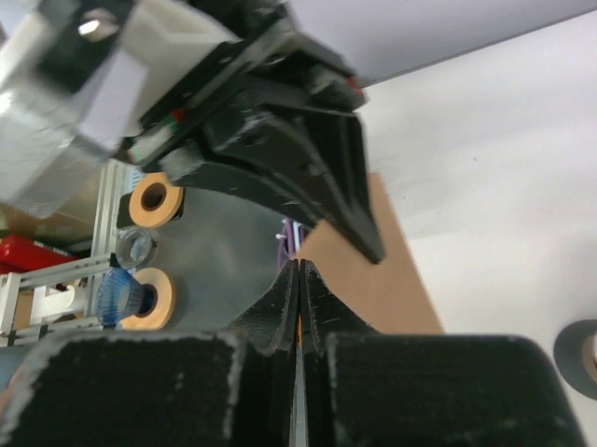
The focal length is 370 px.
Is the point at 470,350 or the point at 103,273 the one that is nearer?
the point at 470,350

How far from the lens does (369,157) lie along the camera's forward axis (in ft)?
2.013

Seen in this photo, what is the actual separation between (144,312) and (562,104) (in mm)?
745

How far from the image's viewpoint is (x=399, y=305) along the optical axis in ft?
0.669

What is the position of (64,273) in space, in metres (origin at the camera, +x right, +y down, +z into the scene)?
(-0.493, 0.099, 0.748)

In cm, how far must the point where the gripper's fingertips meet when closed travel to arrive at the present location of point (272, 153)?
4.7

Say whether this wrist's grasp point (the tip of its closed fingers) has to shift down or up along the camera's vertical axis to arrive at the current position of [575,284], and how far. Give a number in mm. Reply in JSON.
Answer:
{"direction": "down", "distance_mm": 57}

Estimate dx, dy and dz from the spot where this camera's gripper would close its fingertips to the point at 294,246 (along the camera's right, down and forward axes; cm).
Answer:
(-1.2, 1.7, 45.2)

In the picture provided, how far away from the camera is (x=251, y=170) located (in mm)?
151

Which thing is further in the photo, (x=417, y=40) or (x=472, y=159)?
(x=417, y=40)

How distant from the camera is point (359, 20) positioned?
0.593 meters

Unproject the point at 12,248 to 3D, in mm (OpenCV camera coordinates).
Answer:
(-1273, 99, 1583)

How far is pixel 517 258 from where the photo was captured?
48.6cm

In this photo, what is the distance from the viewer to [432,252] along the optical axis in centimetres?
52.9

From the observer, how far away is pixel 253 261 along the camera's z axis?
0.622m

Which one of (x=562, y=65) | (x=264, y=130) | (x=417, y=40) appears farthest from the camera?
(x=417, y=40)

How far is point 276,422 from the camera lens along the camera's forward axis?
0.061m

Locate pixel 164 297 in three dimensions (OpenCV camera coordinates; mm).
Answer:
(-240, 125, 632)

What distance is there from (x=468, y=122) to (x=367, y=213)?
46.4 centimetres

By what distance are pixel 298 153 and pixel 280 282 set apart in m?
0.057

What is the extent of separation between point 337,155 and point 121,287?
1.816 feet

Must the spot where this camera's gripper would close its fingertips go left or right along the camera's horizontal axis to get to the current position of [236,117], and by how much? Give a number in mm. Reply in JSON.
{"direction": "left", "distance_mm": 21}

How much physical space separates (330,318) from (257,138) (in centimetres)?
7.3

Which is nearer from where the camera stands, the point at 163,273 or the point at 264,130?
the point at 264,130

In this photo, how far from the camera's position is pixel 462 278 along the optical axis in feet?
1.651

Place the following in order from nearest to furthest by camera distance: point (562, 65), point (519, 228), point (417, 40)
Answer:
point (519, 228), point (562, 65), point (417, 40)
